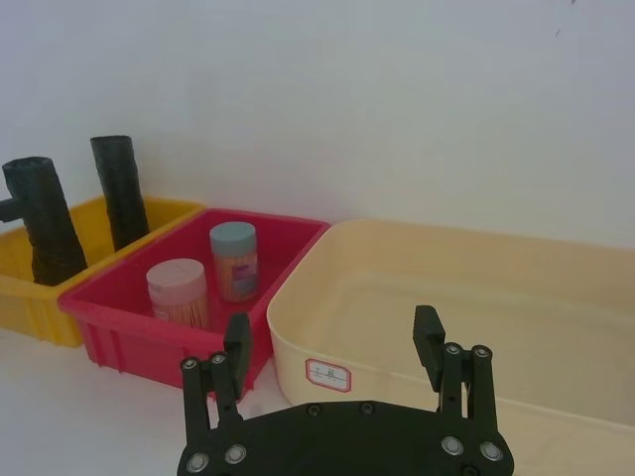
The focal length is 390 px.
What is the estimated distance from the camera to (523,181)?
0.402 meters

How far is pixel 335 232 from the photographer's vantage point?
447mm

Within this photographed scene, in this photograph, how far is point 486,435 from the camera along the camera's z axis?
0.105 meters

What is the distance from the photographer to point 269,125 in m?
0.466

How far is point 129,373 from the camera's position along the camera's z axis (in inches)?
13.55

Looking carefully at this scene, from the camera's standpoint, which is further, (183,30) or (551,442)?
(183,30)

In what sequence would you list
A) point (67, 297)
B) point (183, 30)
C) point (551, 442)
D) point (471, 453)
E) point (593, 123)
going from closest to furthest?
1. point (471, 453)
2. point (551, 442)
3. point (67, 297)
4. point (593, 123)
5. point (183, 30)

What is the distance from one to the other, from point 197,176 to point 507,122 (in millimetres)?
380

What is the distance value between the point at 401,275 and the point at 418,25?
26.9 centimetres

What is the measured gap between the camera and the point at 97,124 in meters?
0.546

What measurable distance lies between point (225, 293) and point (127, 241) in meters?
0.161

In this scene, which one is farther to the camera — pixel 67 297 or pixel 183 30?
pixel 183 30

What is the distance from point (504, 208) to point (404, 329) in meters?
0.170

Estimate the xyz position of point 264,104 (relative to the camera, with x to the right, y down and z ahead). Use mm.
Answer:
(-64, -157, 457)

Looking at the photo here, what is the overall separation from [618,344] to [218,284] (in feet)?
1.354

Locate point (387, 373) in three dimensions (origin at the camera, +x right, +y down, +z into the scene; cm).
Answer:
(4.0, 8.0, 23.1)

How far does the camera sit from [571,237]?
0.409m

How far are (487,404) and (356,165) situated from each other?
13.94 inches

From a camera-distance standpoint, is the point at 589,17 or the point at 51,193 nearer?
the point at 589,17

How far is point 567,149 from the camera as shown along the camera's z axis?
1.236 feet

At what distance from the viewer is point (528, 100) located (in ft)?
1.212

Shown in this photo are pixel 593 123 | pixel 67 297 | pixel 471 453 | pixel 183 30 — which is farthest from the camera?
pixel 183 30

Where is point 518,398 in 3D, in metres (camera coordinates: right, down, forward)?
(0.167, 0.134, 0.324)
